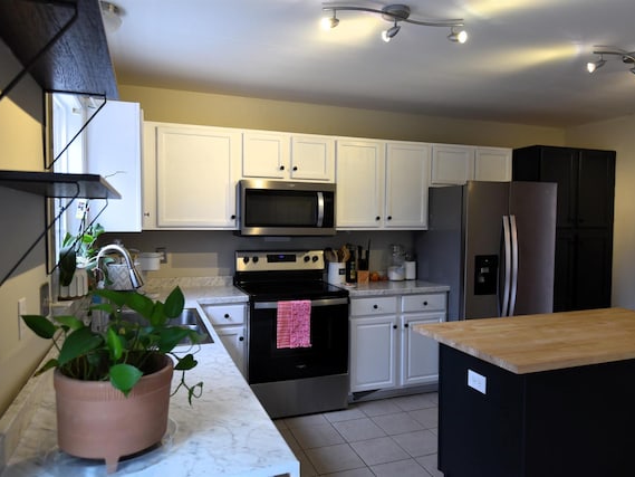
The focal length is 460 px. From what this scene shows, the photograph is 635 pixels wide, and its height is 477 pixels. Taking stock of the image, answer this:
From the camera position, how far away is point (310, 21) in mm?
2315

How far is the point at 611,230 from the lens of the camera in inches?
170

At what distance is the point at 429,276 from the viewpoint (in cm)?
398

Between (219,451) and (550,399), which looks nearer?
(219,451)

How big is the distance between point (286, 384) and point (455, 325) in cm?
141

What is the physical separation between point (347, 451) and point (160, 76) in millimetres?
2778

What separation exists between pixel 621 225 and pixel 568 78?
1998 millimetres

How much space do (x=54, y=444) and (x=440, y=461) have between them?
6.41 feet

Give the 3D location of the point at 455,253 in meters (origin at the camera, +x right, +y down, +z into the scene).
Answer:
(1.07, 0.11, 3.58)

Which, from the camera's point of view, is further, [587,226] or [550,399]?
[587,226]

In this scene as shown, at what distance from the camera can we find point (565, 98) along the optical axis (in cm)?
371

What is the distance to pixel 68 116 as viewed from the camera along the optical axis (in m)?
2.43

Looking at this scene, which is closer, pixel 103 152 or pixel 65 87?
pixel 65 87

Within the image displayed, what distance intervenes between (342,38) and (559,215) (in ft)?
8.98

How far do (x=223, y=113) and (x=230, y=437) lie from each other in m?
3.01

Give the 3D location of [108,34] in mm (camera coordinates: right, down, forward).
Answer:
(-1102, -1079, 2455)

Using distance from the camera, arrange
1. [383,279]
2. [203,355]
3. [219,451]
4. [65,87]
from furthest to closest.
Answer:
[383,279] > [203,355] > [65,87] > [219,451]

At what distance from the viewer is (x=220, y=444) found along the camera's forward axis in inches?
42.0

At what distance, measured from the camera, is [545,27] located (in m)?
2.35

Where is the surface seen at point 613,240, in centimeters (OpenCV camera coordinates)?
(285, 2, 444)

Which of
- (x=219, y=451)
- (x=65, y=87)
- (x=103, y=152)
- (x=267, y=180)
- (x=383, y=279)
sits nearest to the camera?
(x=219, y=451)

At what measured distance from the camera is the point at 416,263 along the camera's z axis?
164 inches

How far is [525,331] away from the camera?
222 centimetres
